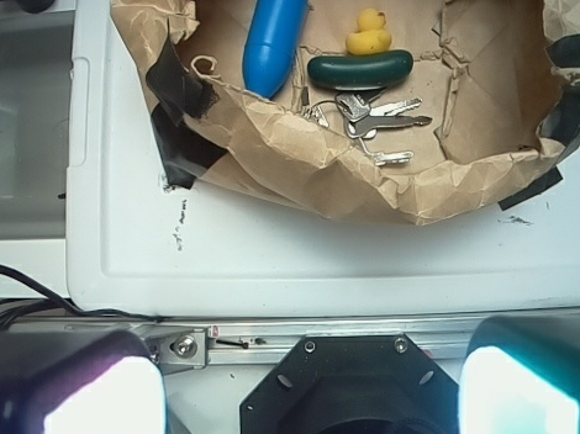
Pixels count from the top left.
**Tell me the distance between the camera and the white lid at pixel (295, 241).**
28.7 centimeters.

**Tell me the distance between the camera and the dark green pickle at pixel (360, 68).**
27.1 centimeters.

**Tell me the distance between the camera and the yellow duck at pixel (367, 35).**
27.1 centimeters.

**Tell me the distance between the camera and the spot at pixel (368, 174).**
17.7 centimeters.

**Tell me the distance between the camera and the brown paper bowl at pixel (295, 149).**
17.8 centimeters.

**Tell me the distance between the camera and the spot at pixel (206, 359).**
28.5 centimeters.

**How far do you reckon the white lid at pixel (295, 241) is from the brown paper bowl at pixel (295, 149)?**
11.8 centimeters.

**Please report the distance between the lens and the spot at pixel (333, 67).**
27.2 centimeters.

